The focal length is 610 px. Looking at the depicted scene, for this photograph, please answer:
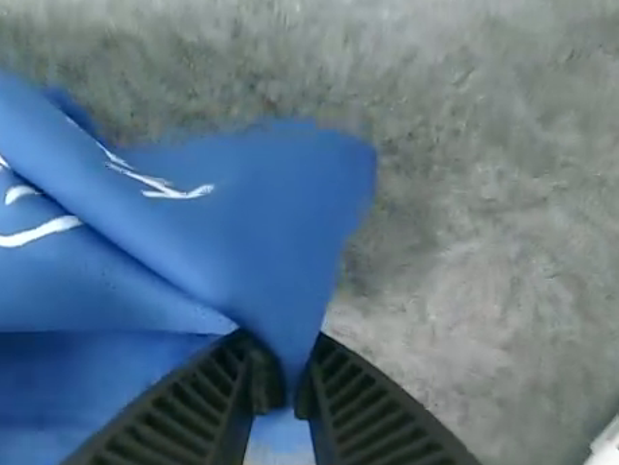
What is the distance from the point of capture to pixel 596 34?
199 mm

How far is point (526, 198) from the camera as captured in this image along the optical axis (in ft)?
0.69

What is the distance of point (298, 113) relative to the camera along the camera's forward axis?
0.20 m

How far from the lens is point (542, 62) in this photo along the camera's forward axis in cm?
20.1

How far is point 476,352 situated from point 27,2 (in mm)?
193

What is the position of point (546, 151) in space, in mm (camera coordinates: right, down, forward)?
(81, -28, 207)

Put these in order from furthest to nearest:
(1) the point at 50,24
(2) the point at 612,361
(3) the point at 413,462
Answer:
1. (2) the point at 612,361
2. (1) the point at 50,24
3. (3) the point at 413,462

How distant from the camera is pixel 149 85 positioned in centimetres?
20.2

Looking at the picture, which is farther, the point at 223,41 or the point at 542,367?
the point at 542,367

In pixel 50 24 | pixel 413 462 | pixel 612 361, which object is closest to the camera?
pixel 413 462

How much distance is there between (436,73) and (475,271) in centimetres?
7.1

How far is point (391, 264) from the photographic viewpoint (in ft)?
0.70

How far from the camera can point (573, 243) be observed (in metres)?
0.21

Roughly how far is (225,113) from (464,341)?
118mm

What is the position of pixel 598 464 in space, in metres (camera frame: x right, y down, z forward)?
(0.103, 0.082, 0.213)

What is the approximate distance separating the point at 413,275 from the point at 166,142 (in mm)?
97

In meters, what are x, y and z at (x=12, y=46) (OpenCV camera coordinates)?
(-0.095, -0.060, 0.199)

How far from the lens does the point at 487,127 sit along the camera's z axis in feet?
0.67

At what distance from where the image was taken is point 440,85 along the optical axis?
202 mm

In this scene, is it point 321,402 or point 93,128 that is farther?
point 93,128

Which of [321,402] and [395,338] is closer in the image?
[321,402]

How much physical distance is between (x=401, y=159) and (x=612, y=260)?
0.280ft
